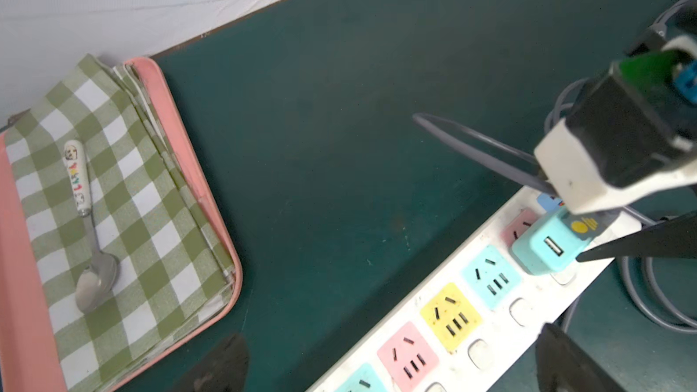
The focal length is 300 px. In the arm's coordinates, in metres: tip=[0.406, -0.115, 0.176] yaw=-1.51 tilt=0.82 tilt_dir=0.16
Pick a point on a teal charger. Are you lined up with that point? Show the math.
Teal charger: at (545, 248)
Where the gripper would land if lowered straight down: (398, 319)
Gap right in the picture: about 0.095 m
Gap up in the picture: about 0.041 m
Picture right, in the arm's axes = (cos(yaw), sin(yaw)) = (cos(-1.51), sin(-1.51)) = (0.061, -0.998)
Picture up, in the arm's axes = (-sin(yaw), cos(yaw)) = (0.998, 0.061)
Move = gap right * picture right + gap up * picture up = 0.095 * (0.061, -0.998) + 0.041 * (0.998, 0.061) = (0.047, -0.092) m
Target = tip + move = (0.406, -0.115) + (0.047, -0.092) = (0.453, -0.207) m
Distance to move = sqrt(0.047^2 + (-0.092)^2) = 0.103 m
Lined up (within 0.02 m)? 0.103 >= 0.02, so no
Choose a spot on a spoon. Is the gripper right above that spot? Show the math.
Spoon: at (78, 179)
Where the gripper would land if lowered straight down: (398, 319)
Gap right in the picture: about -0.329 m
Gap up in the picture: about 0.124 m
Picture right, in the arm's axes = (cos(yaw), sin(yaw)) = (cos(-1.51), sin(-1.51)) = (0.061, -0.998)
Picture up, in the arm's axes = (-sin(yaw), cos(yaw)) = (0.998, 0.061)
Move = gap right * picture right + gap up * picture up = -0.329 * (0.061, -0.998) + 0.124 * (0.998, 0.061) = (0.104, 0.336) m
Target = tip + move = (0.406, -0.115) + (0.104, 0.336) = (0.510, 0.221) m
Distance to move = sqrt(0.104^2 + 0.336^2) = 0.352 m
Lined up (within 0.02 m)? 0.352 >= 0.02, so no
